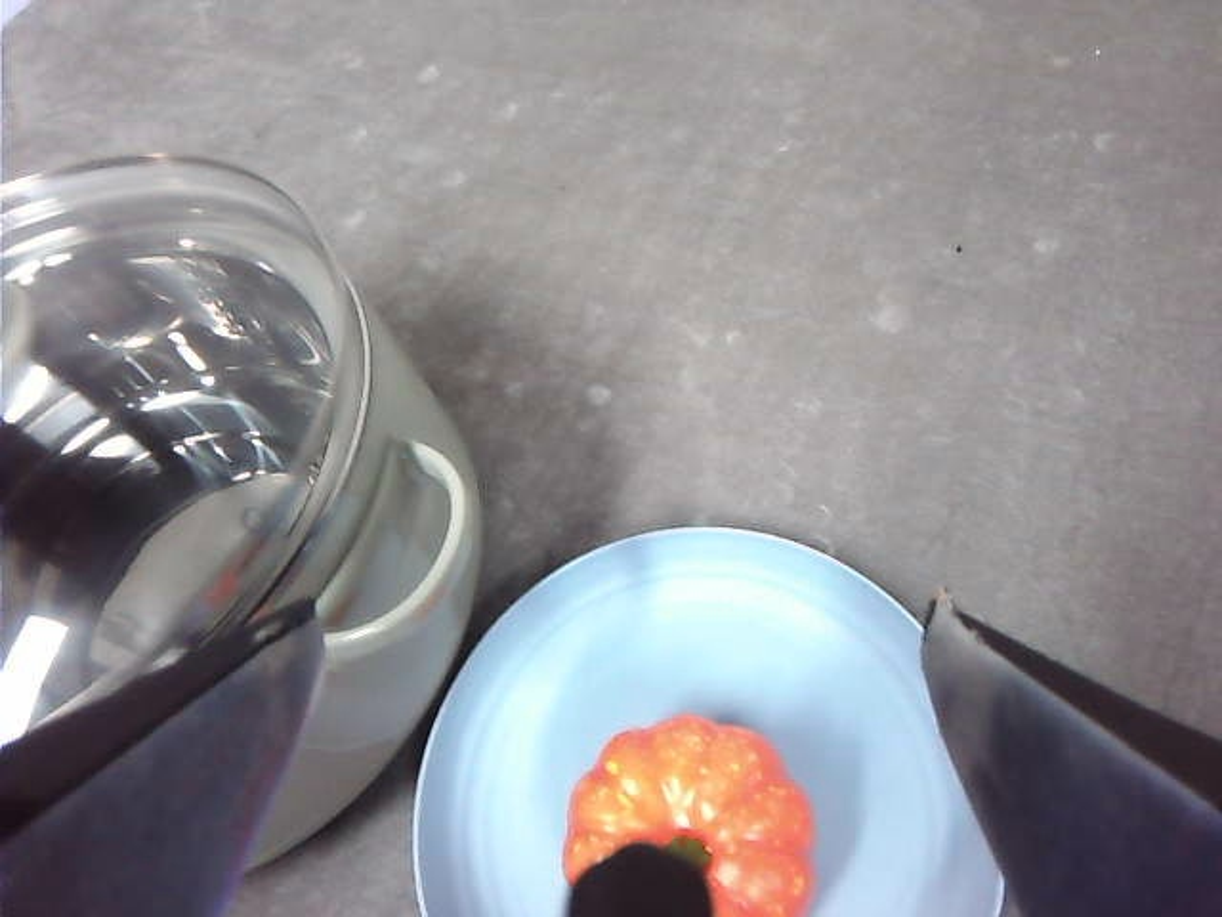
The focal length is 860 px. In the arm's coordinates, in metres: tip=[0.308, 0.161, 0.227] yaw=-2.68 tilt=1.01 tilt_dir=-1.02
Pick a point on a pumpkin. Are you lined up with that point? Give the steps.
Pumpkin: at (692, 793)
Where the gripper would land, going straight down: (686, 845)
Gap right in the image ≈ 0.002 m
Gap up in the image ≈ 0.015 m
Image right, in the arm's axes = (cos(yaw), sin(yaw)) = (cos(-2.68), sin(-2.68)) = (-0.895, -0.445)
Image up, in the arm's axes = (-sin(yaw), cos(yaw)) = (0.445, -0.895)
Move = gap right × image right + gap up × image up = 0.002 × (-0.895, -0.445) + 0.015 × (0.445, -0.895) = (0.005, -0.014) m
New position = tip + move = (0.308, 0.161) + (0.005, -0.014) = (0.313, 0.147) m
Length of the move = √(0.005² + (-0.014)²) = 0.015 m
Lined up (within 0.02 m)? 0.015 < 0.02, so yes
